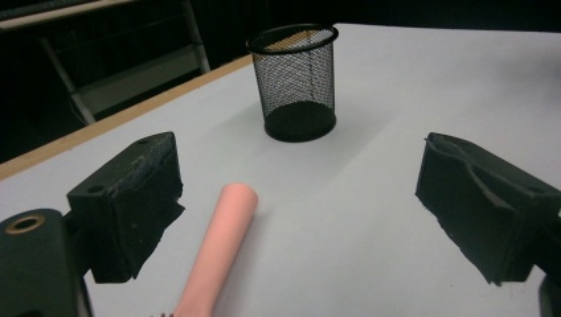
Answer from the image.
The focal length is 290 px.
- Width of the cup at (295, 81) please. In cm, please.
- 7.7 centimetres
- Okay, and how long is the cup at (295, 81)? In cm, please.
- 12.4 centimetres
